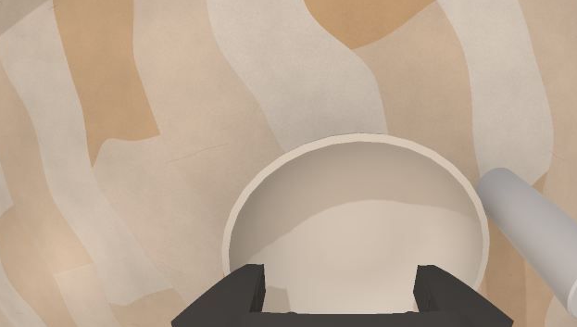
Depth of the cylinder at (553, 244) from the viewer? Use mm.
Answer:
I'd say 101 mm.
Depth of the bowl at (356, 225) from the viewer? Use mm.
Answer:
I'd say 175 mm.
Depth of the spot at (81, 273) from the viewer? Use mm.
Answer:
I'd say 207 mm.
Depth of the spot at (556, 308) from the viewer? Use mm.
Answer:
I'd say 186 mm.
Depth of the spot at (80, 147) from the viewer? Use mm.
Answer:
I'd say 182 mm.
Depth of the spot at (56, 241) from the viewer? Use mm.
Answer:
I'd say 202 mm.
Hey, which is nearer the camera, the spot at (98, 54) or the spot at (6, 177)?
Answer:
The spot at (98, 54) is closest.
